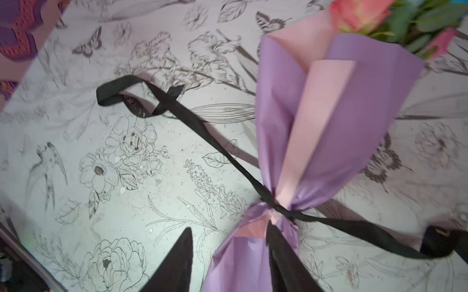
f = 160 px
### The lilac wrap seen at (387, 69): how far in front of the fingers, along the direction the hand points? A rough figure will do.
6 inches

### What would it take, sideways and vertically, for the arm to point at the lilac wrap? A rough figure will do.
Right 8 inches, then up 3 inches

